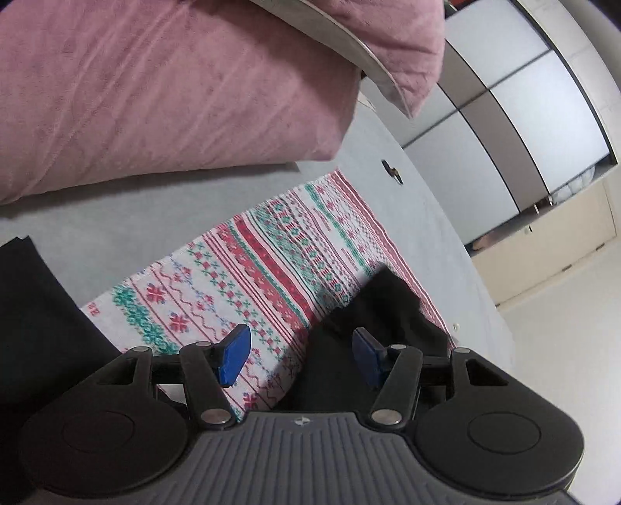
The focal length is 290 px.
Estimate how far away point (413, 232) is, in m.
0.66
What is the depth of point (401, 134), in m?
1.76
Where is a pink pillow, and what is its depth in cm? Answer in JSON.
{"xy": [111, 90], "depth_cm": 10.1}
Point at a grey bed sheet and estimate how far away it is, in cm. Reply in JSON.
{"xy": [98, 234], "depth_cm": 16.8}
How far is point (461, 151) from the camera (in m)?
1.61
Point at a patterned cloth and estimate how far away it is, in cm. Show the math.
Pixel: (272, 269)
Endpoints: (221, 223), (292, 380)
Size in pixels = √((292 - 221)² + (380 - 223)²) = 172 px
Actual size ≈ 15.5 cm
Distance = focal length × actual size / size in pixels = 290 × 15.5 / 172 = 26.1 cm
